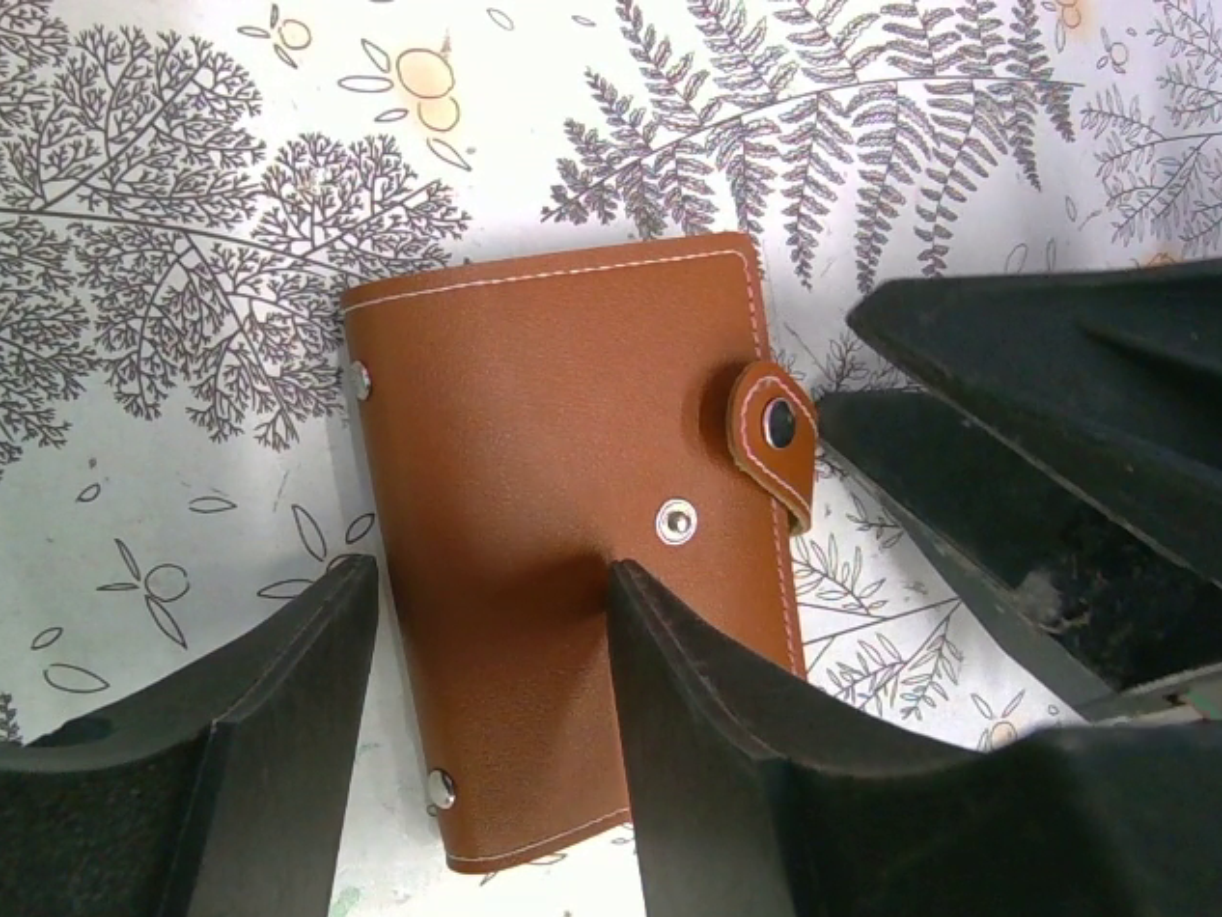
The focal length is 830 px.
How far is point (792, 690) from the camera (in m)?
0.089
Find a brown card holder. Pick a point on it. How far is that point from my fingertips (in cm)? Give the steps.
Where the fingertips would meet: pixel (491, 577), depth ≈ 14.9 cm
Brown card holder: pixel (593, 423), depth ≈ 14.9 cm
Forward = object depth − fingertip depth = 14.9 − 14.9 = 0.0 cm
Right of the fingertips ≈ 1.8 cm
Down from the fingertips ≈ -2.7 cm
Straight-line distance = √(forward² + right² + down²) = √(0.0² + 1.8² + (-2.7)²) = 3.2 cm
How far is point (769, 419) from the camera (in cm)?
15.3
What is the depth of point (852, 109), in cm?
19.2
